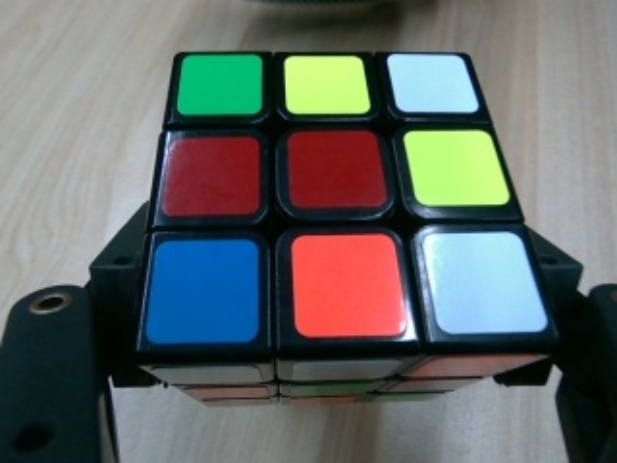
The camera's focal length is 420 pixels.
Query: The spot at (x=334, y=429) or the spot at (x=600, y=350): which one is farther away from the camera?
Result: the spot at (x=334, y=429)
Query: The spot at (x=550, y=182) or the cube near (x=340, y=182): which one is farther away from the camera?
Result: the spot at (x=550, y=182)
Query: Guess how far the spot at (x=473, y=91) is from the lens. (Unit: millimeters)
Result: 81 millimeters
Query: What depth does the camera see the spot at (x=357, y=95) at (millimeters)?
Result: 78 millimeters
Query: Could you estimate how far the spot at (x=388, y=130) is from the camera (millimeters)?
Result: 78 millimeters
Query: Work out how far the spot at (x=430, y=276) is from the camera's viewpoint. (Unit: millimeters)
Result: 63 millimeters
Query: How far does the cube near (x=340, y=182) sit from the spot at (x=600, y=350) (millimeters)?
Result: 47 millimeters
